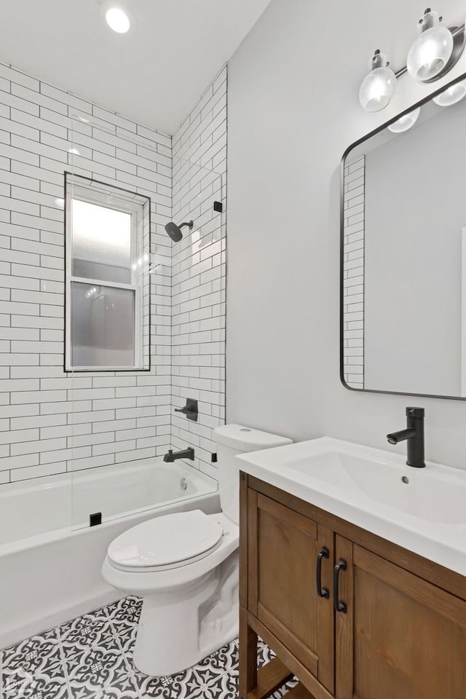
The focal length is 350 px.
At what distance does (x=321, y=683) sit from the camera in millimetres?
866

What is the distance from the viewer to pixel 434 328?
1052 mm

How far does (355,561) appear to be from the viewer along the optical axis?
0.78 metres

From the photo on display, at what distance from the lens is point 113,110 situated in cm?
247

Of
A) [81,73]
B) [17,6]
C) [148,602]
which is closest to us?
[148,602]

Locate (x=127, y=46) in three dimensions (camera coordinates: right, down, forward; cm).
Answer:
(-60, -173, 197)

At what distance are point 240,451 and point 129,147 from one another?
7.49 ft

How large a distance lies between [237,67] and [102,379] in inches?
78.1

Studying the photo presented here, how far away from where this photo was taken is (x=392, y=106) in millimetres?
1170

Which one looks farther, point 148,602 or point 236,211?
point 236,211

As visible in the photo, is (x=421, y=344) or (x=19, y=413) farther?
(x=19, y=413)

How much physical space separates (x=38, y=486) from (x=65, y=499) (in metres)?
0.18

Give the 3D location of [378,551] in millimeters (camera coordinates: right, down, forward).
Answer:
(307, 427, 734)

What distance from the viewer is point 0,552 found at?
1.47 meters

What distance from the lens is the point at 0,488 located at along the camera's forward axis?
2.10m

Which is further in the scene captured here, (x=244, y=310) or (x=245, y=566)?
(x=244, y=310)

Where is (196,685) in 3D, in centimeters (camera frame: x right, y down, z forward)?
(-14, 124, 128)

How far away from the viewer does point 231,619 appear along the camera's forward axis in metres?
1.54

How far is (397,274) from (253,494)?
86 cm

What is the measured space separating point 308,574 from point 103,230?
204 cm

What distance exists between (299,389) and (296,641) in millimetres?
864

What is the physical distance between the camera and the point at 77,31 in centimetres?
189

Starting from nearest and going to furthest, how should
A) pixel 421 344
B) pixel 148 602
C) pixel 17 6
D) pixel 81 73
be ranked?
1. pixel 421 344
2. pixel 148 602
3. pixel 17 6
4. pixel 81 73
